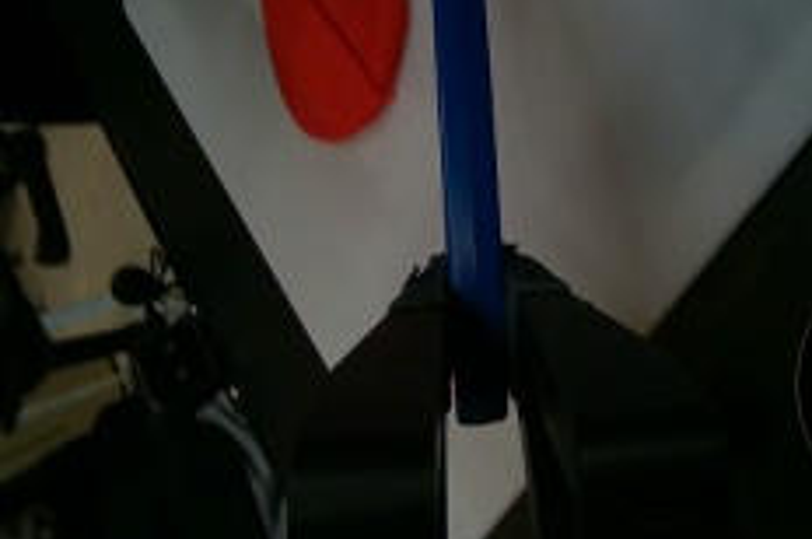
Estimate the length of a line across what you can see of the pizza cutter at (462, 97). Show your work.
True size ≈ 1.2 cm
Opposite edges: (438, 98), (491, 96)
Size in the image = √((491 - 438)² + (98 - 96)²) = 53 px
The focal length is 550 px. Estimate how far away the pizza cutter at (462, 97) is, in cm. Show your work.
Distance from the camera = focal length × true size / size in the image = 550 × 1.2 / 53 = 12.5 cm
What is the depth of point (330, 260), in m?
0.30
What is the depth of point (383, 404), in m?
0.08
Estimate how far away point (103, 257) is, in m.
2.05
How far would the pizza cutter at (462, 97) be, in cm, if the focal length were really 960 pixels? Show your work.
Distance from the camera = focal length × true size / size in the image = 960 × 1.2 / 53 = 21.7 cm
